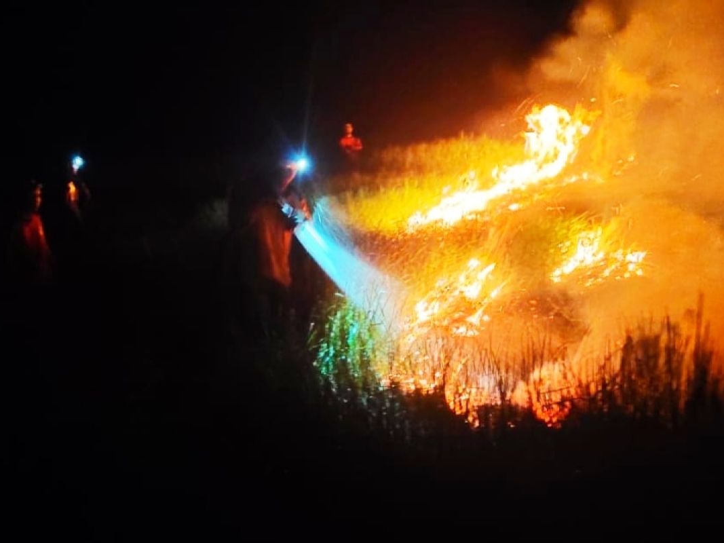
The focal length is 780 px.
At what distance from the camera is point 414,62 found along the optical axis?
20741 millimetres

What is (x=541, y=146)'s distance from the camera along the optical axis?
9.66m

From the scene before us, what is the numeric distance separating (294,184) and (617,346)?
11.1 ft

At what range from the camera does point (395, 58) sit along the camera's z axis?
2092 centimetres

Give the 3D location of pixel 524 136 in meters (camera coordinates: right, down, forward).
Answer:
(2.23, -1.85, 10.69)

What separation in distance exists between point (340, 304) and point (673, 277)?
299 cm

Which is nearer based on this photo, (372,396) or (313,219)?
(372,396)

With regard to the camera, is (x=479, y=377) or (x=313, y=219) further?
(x=313, y=219)

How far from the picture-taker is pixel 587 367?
535cm

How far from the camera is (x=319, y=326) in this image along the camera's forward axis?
20.4 ft

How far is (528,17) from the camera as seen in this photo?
48.1ft

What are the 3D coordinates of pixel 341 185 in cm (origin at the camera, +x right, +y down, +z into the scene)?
(-36, -154, 1400)

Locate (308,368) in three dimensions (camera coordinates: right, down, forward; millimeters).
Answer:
(-369, 670, 5388)

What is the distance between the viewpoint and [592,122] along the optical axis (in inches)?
369

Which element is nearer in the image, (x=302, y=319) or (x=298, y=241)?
(x=302, y=319)

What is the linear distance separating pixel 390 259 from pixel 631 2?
4301mm

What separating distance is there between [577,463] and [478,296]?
3.18 m

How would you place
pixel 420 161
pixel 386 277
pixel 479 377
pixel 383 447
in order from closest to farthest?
1. pixel 383 447
2. pixel 479 377
3. pixel 386 277
4. pixel 420 161

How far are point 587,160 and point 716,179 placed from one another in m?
1.45

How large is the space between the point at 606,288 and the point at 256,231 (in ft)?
10.4

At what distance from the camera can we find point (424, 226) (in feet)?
29.4

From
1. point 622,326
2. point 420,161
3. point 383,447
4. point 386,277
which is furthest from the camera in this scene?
point 420,161

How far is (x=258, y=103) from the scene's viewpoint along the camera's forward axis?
2413 centimetres
